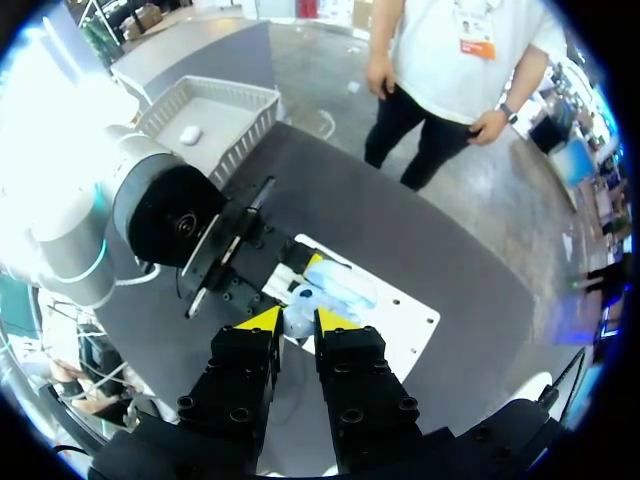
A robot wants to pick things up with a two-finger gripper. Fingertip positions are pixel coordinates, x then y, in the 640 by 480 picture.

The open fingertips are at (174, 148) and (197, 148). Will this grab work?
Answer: No

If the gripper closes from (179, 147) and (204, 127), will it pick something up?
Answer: Yes

